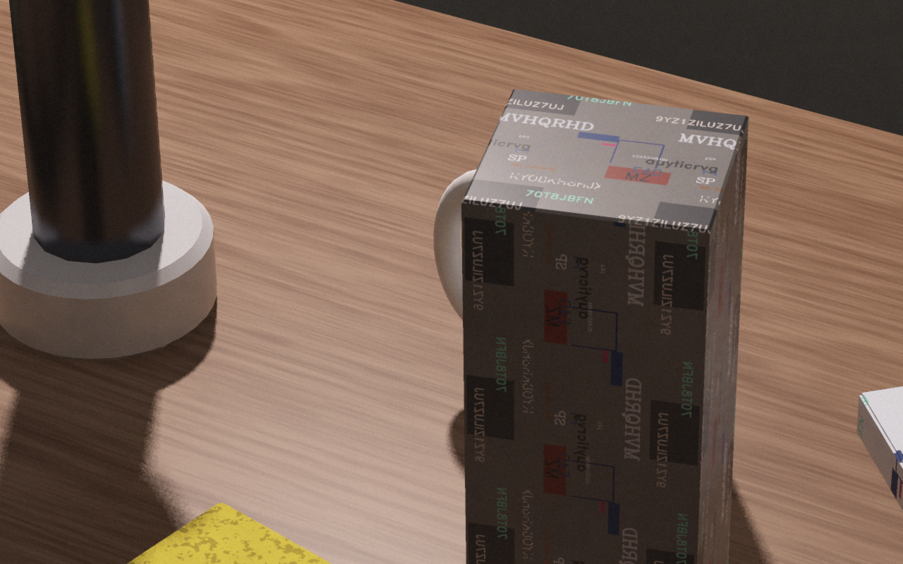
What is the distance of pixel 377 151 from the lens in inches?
52.00

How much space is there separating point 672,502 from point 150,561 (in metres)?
0.21

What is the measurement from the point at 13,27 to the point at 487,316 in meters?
0.31

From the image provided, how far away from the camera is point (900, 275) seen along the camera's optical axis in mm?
1240

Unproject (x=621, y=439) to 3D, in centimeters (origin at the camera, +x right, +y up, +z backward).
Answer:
(5.0, -4.6, -93.0)

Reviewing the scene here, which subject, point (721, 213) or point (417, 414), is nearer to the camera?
point (721, 213)

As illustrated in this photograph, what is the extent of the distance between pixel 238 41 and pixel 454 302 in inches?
10.83

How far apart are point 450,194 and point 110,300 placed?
137 mm

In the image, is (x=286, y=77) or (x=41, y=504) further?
(x=286, y=77)

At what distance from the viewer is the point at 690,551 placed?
947 millimetres

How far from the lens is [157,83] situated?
1.37 m

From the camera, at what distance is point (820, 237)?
1.26m

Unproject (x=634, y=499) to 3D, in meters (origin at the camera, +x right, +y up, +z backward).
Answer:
(0.054, -0.064, -0.941)

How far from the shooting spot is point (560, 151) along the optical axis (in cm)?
91.9

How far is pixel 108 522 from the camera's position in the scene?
111.8 centimetres

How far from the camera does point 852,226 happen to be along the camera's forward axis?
1.27 metres

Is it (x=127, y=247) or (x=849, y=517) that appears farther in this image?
(x=127, y=247)

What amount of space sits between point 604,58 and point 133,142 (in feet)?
0.93

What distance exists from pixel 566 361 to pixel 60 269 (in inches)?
12.73

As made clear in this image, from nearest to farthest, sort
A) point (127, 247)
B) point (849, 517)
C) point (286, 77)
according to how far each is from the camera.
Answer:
point (849, 517), point (127, 247), point (286, 77)

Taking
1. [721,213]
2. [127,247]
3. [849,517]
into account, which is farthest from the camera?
[127,247]

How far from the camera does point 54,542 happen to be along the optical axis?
1109 mm

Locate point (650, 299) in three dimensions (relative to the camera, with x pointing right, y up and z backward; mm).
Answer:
(56, -5, -900)
